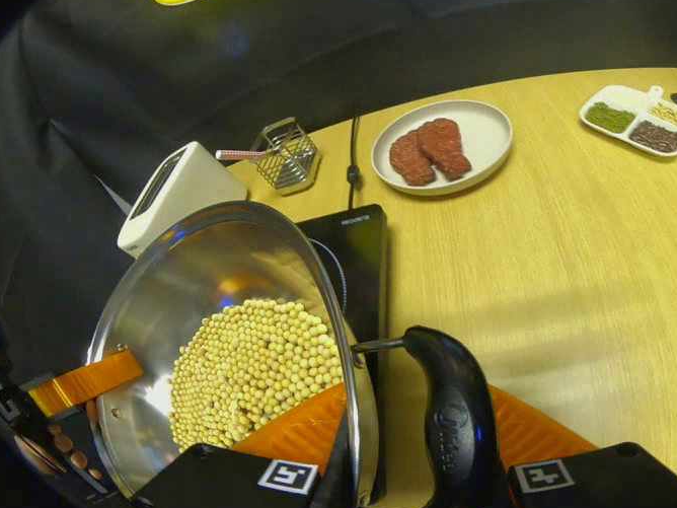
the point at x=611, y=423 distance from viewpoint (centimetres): 15.7
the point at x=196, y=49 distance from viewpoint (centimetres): 50.2
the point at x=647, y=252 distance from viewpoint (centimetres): 20.9
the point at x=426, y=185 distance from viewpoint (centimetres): 40.5
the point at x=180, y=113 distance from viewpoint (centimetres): 65.0
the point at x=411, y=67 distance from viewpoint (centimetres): 49.8
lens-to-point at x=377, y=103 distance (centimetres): 58.1
